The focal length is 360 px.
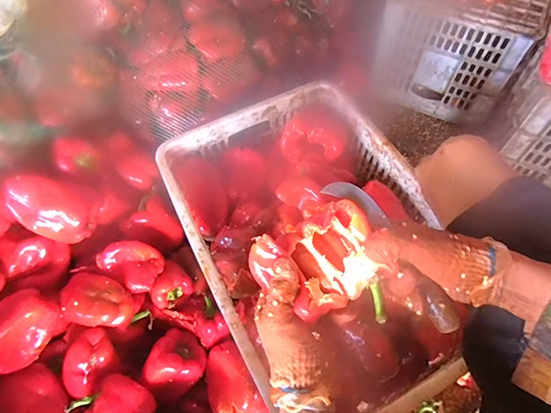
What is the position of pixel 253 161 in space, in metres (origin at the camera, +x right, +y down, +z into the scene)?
(-0.039, -0.080, 0.646)

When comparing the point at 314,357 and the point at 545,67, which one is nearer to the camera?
the point at 314,357

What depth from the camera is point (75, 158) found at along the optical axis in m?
0.606

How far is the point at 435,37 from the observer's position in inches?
30.97

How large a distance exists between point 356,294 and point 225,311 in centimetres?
18.9

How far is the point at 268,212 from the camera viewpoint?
1.929ft

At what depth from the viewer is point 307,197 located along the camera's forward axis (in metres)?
0.565

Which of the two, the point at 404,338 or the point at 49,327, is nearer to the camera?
the point at 404,338

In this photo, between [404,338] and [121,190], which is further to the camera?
[121,190]

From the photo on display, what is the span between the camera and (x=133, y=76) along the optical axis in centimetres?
71.1

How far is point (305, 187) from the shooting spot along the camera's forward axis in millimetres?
572

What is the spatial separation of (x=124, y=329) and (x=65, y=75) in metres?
0.473

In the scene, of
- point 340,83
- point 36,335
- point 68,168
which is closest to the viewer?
point 36,335

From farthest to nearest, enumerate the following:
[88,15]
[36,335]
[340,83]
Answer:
[340,83], [88,15], [36,335]

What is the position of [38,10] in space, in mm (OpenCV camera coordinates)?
(-434, -360, 662)

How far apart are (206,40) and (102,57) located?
20.3 cm

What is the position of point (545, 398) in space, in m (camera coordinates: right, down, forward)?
(0.250, 0.177, 0.334)

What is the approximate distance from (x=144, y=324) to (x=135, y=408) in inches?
5.59

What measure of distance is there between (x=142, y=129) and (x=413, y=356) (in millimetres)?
607

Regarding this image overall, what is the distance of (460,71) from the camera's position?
83.0 cm

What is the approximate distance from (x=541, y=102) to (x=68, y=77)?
33.62 inches

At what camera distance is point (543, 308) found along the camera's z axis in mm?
314

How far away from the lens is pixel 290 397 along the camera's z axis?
0.307m
